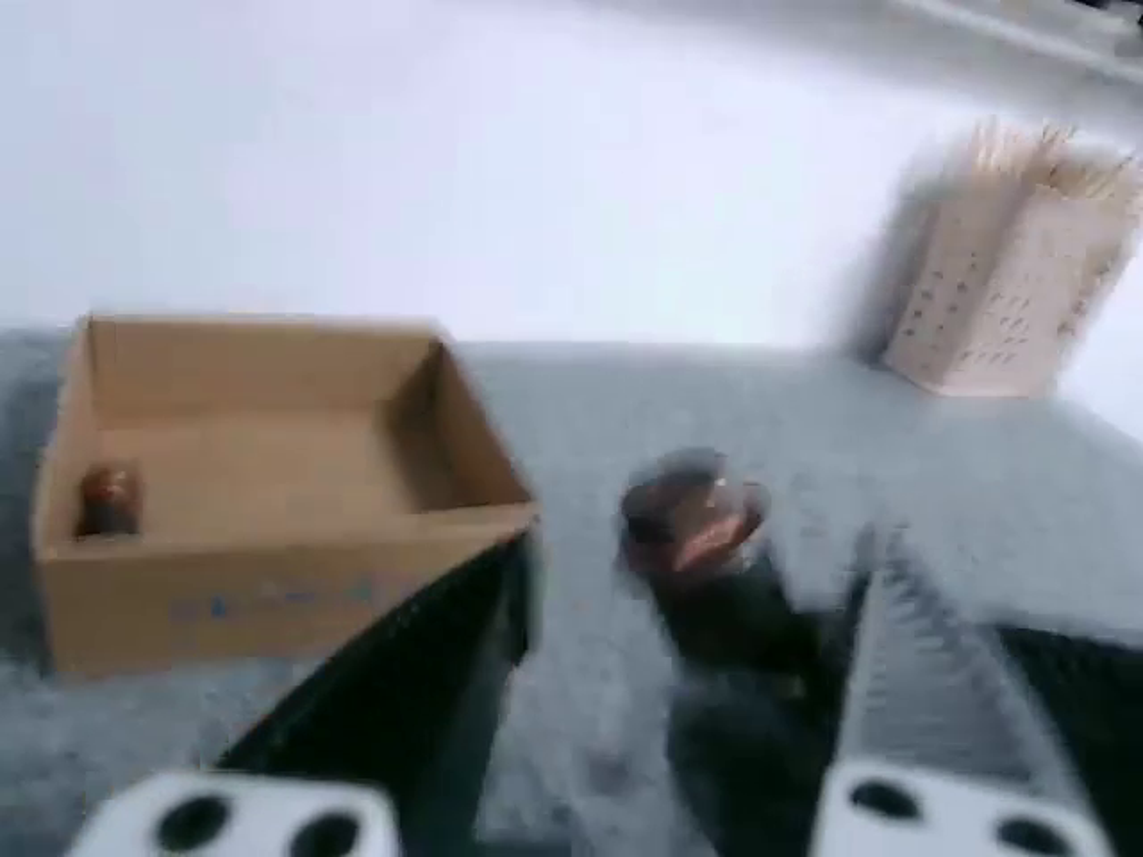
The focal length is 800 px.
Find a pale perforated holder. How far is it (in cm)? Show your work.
Pixel: (999, 266)
Edges: (965, 396), (1065, 153)
Size in the image = √((1065 - 965)² + (396 - 153)²) = 263 px
Actual size ≈ 20.1 cm
Depth = focal length × actual size / size in the image = 800 × 20.1 / 263 = 61.1 cm
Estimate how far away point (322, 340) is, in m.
0.416
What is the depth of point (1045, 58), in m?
0.580
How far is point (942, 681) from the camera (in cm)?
8.6
